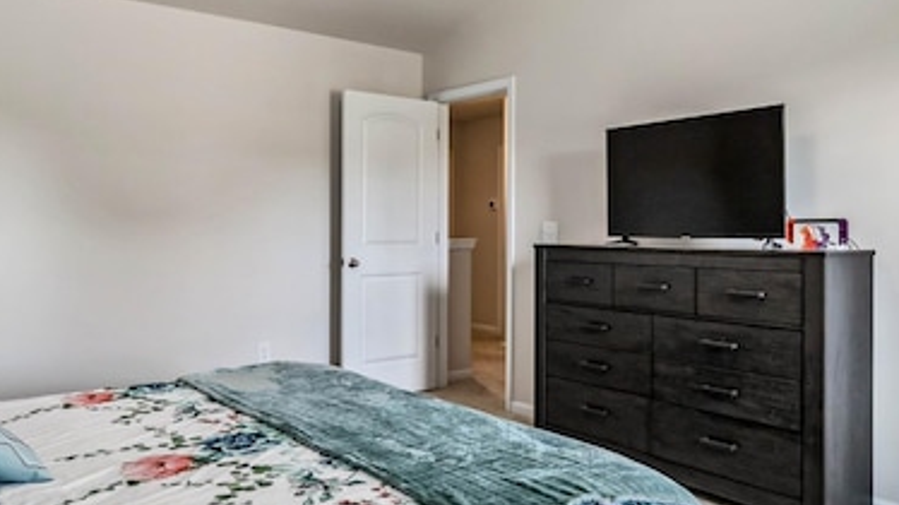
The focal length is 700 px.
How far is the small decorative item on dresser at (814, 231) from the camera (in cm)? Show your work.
Edge pixels: (786, 233), (849, 234)
Physical size ~ 25.0 cm
Size in the image = sqrt((849 - 786)**2 + (234 - 233)**2) = 63 px
Distance from the camera = focal length * physical size / size in the image = 700 * 25.0 / 63 = 277.8 cm
